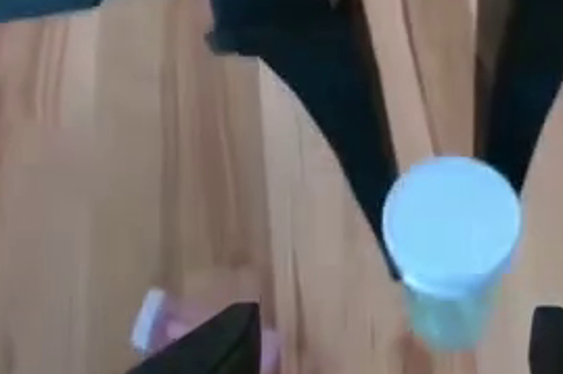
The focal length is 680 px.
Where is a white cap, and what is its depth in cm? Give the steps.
Pixel: (453, 203)
Opposite edges: (452, 157), (452, 295)
Size in the image = 295 - 157 = 138 px
True size: about 2.6 cm
Distance = focal length * true size / size in the image = 680 * 2.6 / 138 = 12.8 cm
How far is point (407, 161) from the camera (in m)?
0.378
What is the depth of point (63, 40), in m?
0.377
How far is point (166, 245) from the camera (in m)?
0.340
